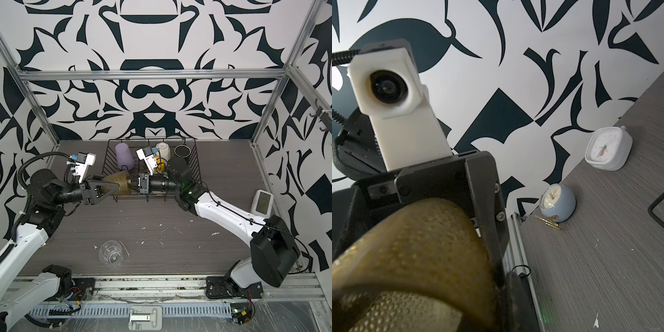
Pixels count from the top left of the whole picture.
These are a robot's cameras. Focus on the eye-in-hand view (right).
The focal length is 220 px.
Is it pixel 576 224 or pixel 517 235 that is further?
pixel 517 235

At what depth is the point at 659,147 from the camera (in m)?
0.432

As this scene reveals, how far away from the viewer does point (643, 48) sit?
571 mm

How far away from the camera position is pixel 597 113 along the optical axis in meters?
0.634

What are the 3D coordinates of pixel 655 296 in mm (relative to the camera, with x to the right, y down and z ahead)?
(227, 176, 318)

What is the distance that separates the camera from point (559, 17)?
0.524 m

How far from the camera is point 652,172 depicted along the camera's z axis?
417 mm

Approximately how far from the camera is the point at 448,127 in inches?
23.84

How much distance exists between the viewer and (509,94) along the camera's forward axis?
58.7 cm

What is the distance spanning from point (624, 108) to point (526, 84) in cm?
30.5

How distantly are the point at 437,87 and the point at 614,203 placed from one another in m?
0.490

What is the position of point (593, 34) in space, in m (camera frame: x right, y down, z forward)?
(0.245, -0.318, 0.546)

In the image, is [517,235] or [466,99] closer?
[466,99]

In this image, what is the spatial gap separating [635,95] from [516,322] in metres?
0.719

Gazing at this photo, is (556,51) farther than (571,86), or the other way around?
(571,86)

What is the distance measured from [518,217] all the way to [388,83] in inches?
25.88

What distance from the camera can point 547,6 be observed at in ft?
1.679
